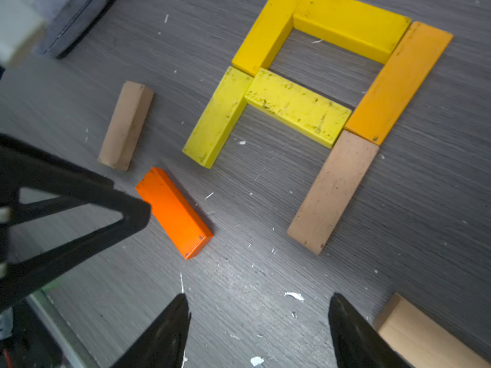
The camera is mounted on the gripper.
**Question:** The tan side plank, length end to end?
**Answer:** 3.5 in.

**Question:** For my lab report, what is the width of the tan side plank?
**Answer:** 1.2 in.

